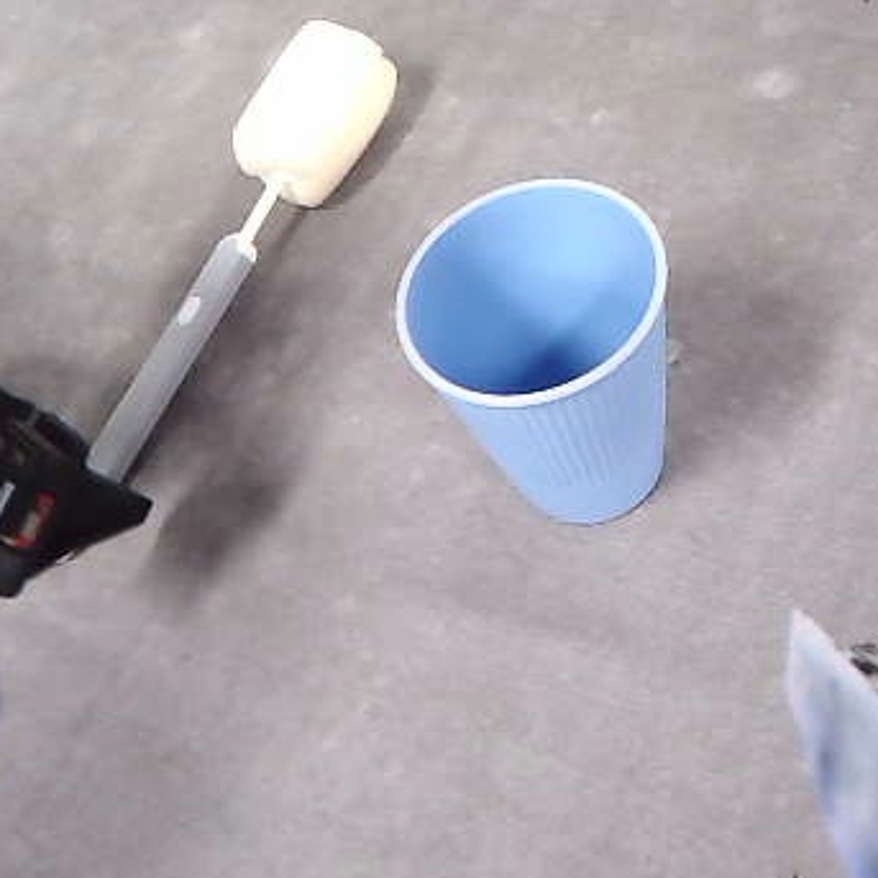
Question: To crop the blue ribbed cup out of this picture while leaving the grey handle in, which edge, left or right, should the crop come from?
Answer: right

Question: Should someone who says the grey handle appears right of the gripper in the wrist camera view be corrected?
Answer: yes

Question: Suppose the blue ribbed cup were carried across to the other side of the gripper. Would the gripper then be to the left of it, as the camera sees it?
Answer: no

